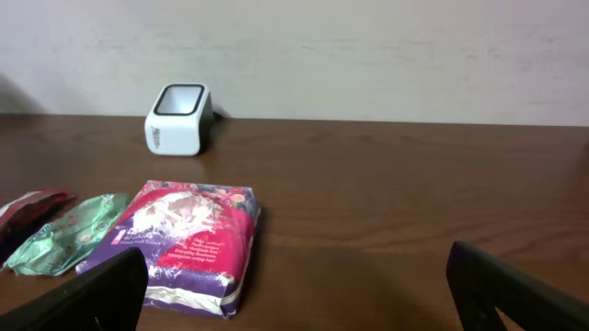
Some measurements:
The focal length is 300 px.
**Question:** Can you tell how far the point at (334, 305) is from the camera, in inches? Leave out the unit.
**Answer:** 10.3

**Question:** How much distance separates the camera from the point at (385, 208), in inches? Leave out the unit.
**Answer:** 14.6

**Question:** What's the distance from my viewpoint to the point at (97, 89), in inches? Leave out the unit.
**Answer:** 24.1

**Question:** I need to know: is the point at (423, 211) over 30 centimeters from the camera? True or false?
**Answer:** true

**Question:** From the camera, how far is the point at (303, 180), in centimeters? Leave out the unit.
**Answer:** 42.5

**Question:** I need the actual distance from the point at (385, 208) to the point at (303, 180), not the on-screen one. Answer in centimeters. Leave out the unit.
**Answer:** 11.8

